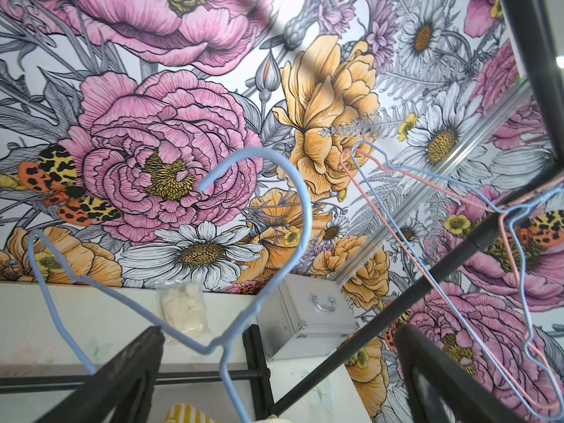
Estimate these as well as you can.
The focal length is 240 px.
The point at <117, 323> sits 20 inches from the camera.
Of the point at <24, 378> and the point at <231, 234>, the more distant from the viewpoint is the point at <231, 234>.
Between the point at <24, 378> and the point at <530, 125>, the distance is 46 inches.
